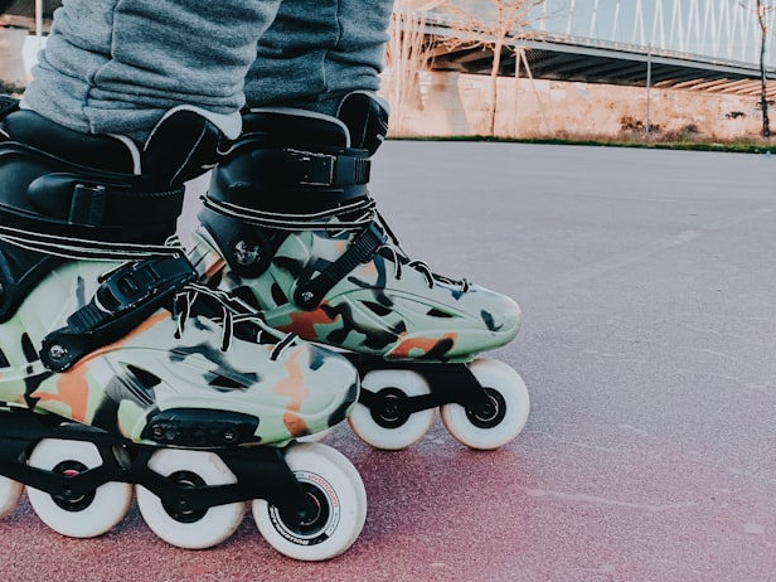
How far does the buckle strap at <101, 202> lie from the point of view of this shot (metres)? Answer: 0.80
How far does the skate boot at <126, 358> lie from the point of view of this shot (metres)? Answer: 0.77
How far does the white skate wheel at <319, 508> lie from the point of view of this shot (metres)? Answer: 0.72
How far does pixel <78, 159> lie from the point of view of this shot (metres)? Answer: 0.81
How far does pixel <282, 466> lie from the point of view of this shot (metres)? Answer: 0.73
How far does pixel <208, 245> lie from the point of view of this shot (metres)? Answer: 1.00
